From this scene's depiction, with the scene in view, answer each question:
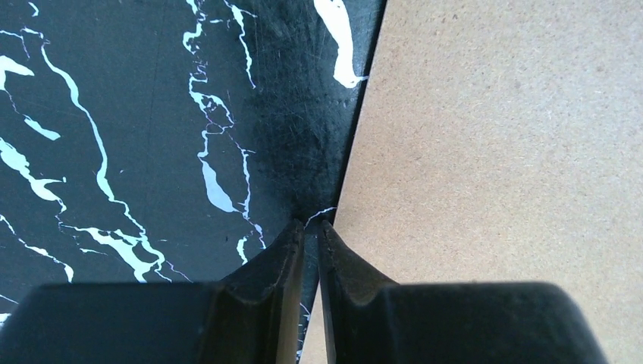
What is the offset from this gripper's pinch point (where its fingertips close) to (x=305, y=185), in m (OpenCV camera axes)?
(-0.002, -0.018, -0.013)

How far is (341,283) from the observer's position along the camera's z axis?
0.077 metres

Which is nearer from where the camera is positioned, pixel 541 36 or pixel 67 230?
pixel 541 36

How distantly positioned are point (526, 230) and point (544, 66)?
0.079 meters

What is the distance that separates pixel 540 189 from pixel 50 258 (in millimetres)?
227

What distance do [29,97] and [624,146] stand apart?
0.221 meters

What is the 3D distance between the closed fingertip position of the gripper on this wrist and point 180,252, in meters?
0.064

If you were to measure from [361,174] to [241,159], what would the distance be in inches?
1.90

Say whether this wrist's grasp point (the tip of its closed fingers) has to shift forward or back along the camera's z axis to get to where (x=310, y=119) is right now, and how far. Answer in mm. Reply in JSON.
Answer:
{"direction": "back", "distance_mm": 31}

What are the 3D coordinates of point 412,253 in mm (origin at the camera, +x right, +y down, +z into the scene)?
(48, 34, 162)

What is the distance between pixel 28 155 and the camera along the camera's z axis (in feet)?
0.398

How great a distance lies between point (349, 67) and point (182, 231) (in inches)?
4.00

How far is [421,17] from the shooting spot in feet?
0.328

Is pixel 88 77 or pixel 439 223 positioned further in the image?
pixel 439 223

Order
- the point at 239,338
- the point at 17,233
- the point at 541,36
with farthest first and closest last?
the point at 17,233 → the point at 541,36 → the point at 239,338

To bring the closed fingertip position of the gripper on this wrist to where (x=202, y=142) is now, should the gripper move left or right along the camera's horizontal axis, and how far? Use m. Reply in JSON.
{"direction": "left", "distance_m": 0.040}

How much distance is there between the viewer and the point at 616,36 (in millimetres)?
106

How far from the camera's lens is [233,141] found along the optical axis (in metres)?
0.122

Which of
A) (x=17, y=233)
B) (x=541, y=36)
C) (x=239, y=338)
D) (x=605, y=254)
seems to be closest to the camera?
(x=239, y=338)

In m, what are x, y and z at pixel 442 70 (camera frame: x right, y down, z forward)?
(0.043, -0.039, 0.110)

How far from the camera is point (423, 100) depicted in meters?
0.116

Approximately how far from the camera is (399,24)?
0.101 m

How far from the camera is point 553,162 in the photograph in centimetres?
13.3

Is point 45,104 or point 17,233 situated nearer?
point 45,104

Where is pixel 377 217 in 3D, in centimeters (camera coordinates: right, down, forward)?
(2.8, 1.4, 14.8)

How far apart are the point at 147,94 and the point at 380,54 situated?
0.258ft

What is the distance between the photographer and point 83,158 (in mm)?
123
